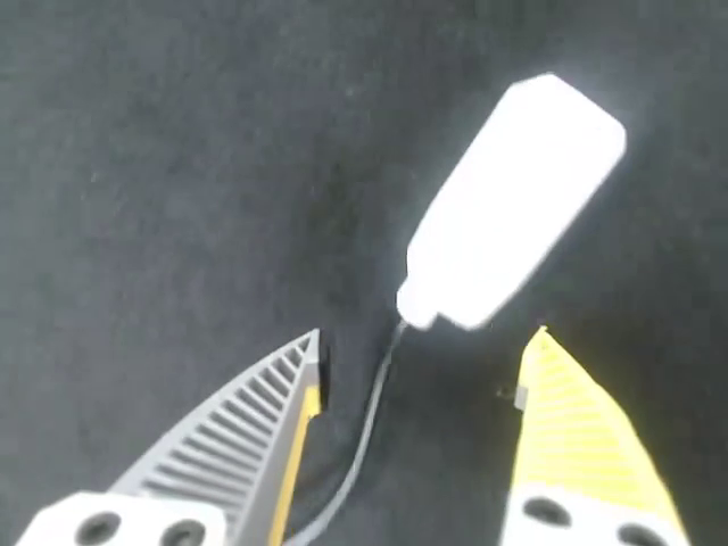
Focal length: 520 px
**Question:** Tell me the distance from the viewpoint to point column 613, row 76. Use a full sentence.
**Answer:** The estimated depth of point column 613, row 76 from the camera is 0.127 m.

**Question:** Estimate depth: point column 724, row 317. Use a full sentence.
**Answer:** Point column 724, row 317 lies at roughly 0.130 m from the camera.

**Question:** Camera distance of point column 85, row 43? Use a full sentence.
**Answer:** From where the picture was taken, point column 85, row 43 is about 0.136 m away.

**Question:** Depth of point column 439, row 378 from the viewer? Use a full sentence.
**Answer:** Seen from the camera, point column 439, row 378 lies at a depth of 0.137 m.

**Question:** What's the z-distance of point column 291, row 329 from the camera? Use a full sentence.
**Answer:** From the viewpoint of this photo, point column 291, row 329 is 0.139 m away.

